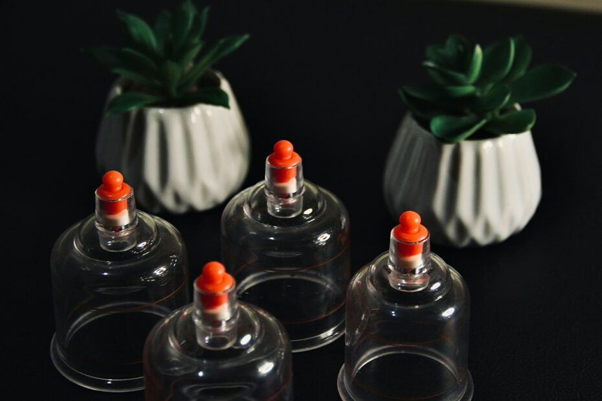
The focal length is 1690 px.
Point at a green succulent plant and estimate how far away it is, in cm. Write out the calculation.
Location: (481, 88)
Opposite edges: (402, 99), (575, 74)
Size in pixels = sqrt((575 - 402)^2 + (99 - 74)^2) = 175 px
Physical size ≈ 7.9 cm
Depth = focal length * physical size / size in pixels = 1690 * 7.9 / 175 = 76.3 cm
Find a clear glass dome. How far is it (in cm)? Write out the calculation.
Location: (112, 290)
Opposite edges: (93, 389), (130, 187)
Size in pixels = sqrt((130 - 93)^2 + (389 - 187)^2) = 205 px
Physical size ≈ 8.7 cm
Depth = focal length * physical size / size in pixels = 1690 * 8.7 / 205 = 71.7 cm
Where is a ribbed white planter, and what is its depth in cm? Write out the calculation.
Location: (463, 184)
Opposite edges: (386, 171), (540, 198)
Size in pixels = sqrt((540 - 386)^2 + (198 - 171)^2) = 156 px
Physical size ≈ 7.1 cm
Depth = focal length * physical size / size in pixels = 1690 * 7.1 / 156 = 76.9 cm
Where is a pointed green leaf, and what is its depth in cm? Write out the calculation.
Location: (438, 91)
Opposite edges: (404, 90), (476, 90)
Size in pixels = 476 - 404 = 72 px
Physical size ≈ 3.3 cm
Depth = focal length * physical size / size in pixels = 1690 * 3.3 / 72 = 77.5 cm
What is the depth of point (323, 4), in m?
0.94
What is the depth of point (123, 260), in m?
0.71
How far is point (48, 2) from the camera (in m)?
0.95
